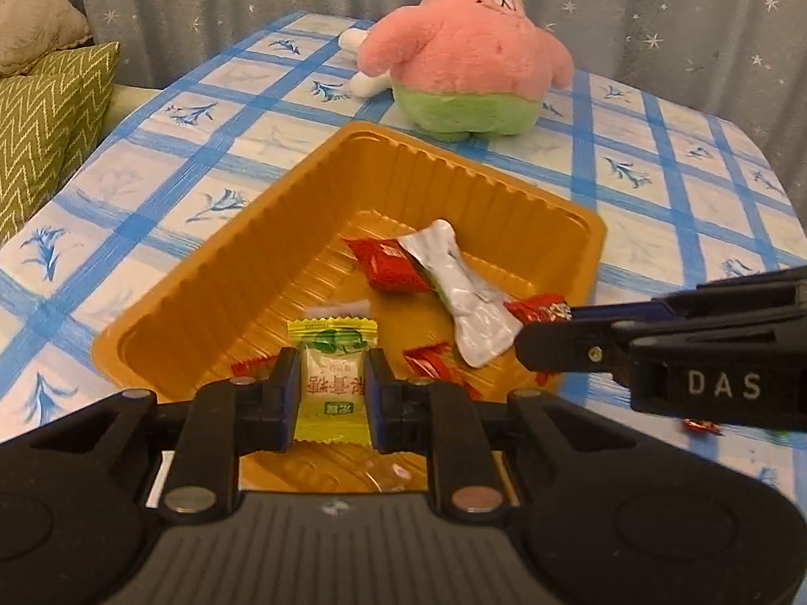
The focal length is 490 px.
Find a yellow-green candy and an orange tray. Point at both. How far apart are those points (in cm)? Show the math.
Yellow-green candy: pixel (333, 383), depth ≈ 14.7 cm
Orange tray: pixel (243, 245), depth ≈ 29.8 cm
Offset across the image ≈ 6.9 cm
Depth offset = 29.8 − 14.7 = 15.1 cm
Straight-line distance = √(offset across the image² + depth offset²) = √(6.9² + 15.1²) = 16.6 cm
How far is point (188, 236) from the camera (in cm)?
38.1
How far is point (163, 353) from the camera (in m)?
0.262
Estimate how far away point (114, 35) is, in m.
1.009
